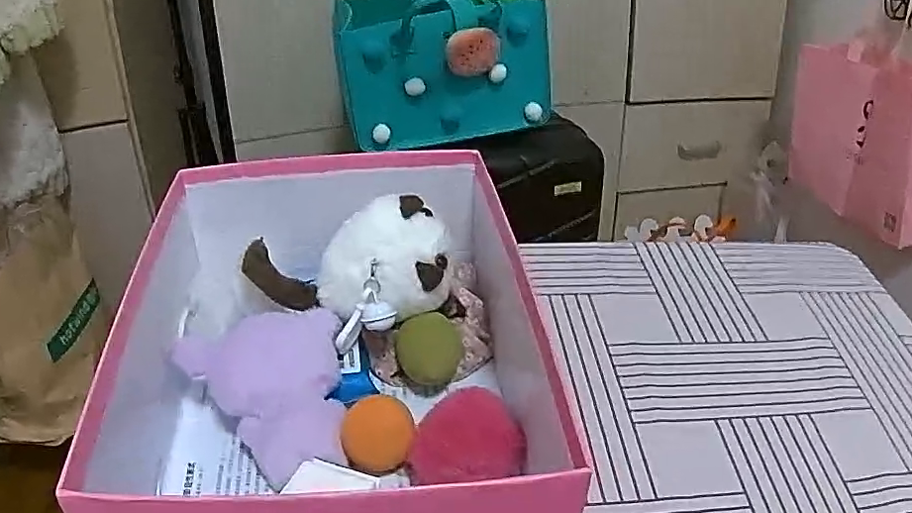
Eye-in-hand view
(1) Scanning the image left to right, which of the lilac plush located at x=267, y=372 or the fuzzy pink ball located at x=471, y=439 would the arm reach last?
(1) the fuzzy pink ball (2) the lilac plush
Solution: 1
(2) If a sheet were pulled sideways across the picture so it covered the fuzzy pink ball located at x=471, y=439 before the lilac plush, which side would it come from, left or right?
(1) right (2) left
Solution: 1
